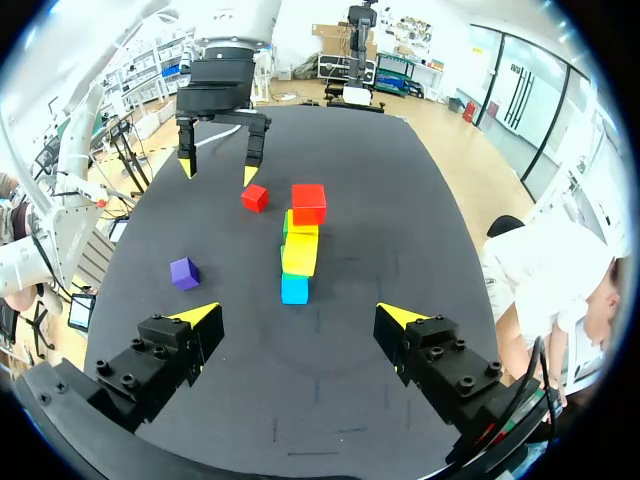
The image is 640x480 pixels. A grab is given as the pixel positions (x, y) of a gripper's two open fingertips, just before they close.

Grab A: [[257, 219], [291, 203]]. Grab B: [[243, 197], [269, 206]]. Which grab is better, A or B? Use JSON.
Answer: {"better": "B", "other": "misses"}

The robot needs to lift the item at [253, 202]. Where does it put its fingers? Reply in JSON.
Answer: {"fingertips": [[240, 212], [274, 196]]}

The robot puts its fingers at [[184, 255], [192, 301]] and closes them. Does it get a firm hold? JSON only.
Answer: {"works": true}

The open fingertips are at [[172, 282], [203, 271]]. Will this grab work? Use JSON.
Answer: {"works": true}

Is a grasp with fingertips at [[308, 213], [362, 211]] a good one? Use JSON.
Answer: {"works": false, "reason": "finger_hits_object"}

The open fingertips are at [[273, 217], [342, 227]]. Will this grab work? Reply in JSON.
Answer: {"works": true}

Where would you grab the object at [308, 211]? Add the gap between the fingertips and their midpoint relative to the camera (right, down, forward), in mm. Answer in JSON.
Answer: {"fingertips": [[269, 233], [341, 230]], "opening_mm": 72, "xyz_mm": [-1, -1, 209]}

